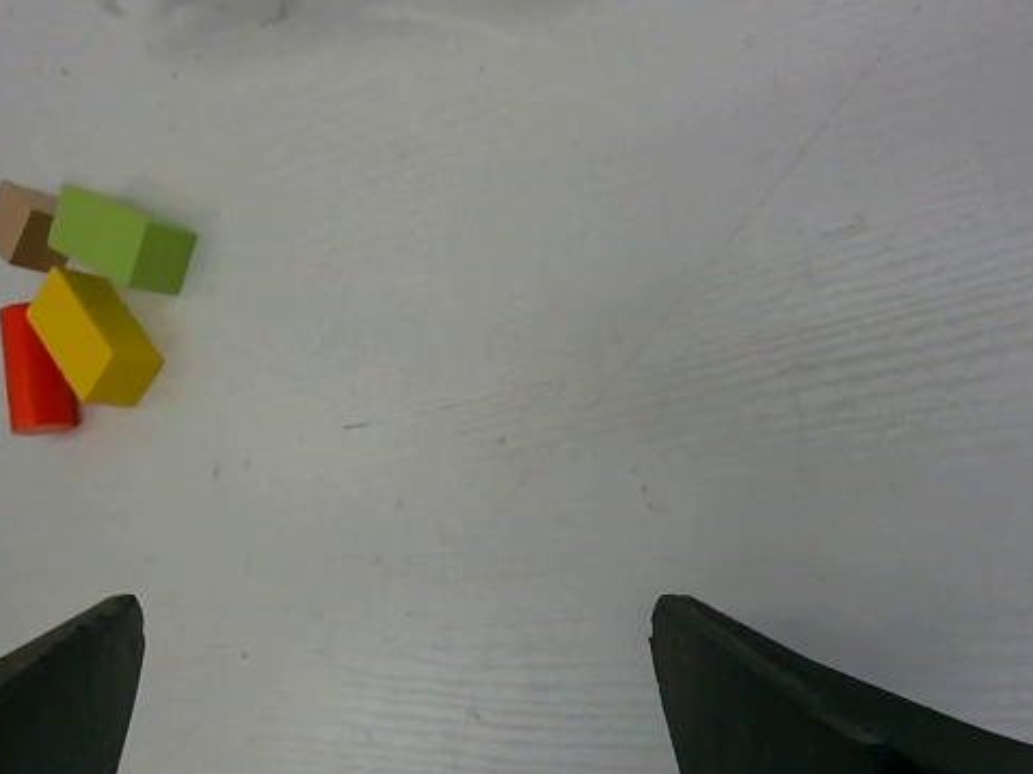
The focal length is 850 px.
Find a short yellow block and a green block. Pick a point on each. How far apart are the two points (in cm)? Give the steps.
Short yellow block: at (106, 357), depth ~ 29.8 cm
Green block: at (137, 249), depth ~ 29.1 cm
Offset across the image ~ 3.8 cm
Depth offset = 29.8 - 29.1 = 0.7 cm
Total distance = sqrt(offset across the image**2 + depth offset**2) = sqrt(3.8**2 + 0.7**2) = 3.9 cm
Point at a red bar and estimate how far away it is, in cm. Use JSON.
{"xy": [44, 405], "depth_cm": 32.8}
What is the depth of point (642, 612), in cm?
22.5
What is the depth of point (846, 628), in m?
0.199
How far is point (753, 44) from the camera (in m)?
0.208
